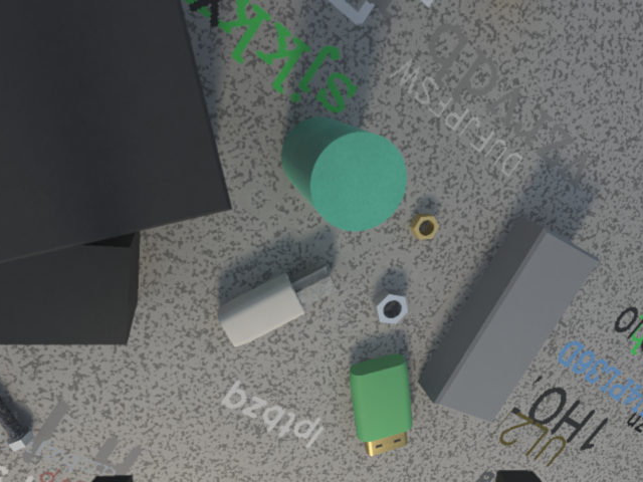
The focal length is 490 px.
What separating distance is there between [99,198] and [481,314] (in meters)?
0.163

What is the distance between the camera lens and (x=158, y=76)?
0.298 ft

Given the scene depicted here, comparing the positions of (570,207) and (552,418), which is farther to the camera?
(552,418)

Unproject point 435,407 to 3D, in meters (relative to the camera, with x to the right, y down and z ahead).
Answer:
(0.055, 0.080, 0.237)

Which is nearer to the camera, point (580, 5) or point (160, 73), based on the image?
point (160, 73)

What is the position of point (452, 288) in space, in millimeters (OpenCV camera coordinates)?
(58, 21, 217)

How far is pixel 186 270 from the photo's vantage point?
18.6 cm

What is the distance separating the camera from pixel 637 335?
0.254 m

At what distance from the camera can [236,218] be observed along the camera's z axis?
0.603 feet

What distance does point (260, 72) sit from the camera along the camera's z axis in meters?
0.170

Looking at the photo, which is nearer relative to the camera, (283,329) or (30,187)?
(30,187)

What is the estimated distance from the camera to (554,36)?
0.627ft

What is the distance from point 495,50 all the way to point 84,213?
0.525ft

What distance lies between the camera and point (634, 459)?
0.286 meters

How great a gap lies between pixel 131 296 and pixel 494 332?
144mm

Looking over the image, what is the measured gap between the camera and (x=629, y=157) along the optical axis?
0.714 ft

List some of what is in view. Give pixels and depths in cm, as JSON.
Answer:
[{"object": "plug", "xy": [274, 303], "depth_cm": 18.5}, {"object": "nut", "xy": [391, 313], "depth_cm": 21.0}, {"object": "cylinder", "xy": [345, 172], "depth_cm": 13.6}, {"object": "bolt", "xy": [5, 418], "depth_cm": 18.1}, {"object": "block", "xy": [43, 298], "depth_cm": 14.4}, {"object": "box", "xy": [46, 128], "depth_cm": 8.9}]

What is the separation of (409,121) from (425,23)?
1.36 inches
